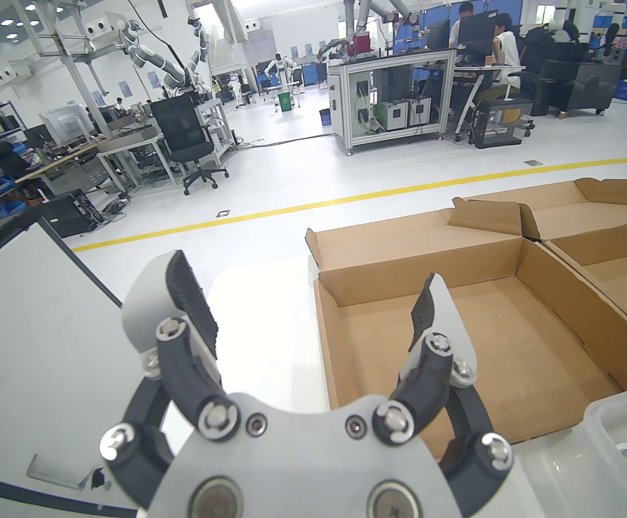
Input: How far away does the cardboard box near (509, 347) sit from the point where this was shot?
1. 44 cm 2. 70 cm 3. 27 cm
Output: 3.
Input: Which is further into the scene, the point at (323, 120) or the point at (525, 158)?
1. the point at (525, 158) 2. the point at (323, 120)
Output: 2.
Input: How far from the point at (151, 104) is the cardboard box near (509, 347)?
1. 357 cm 2. 222 cm 3. 138 cm
Output: 1.
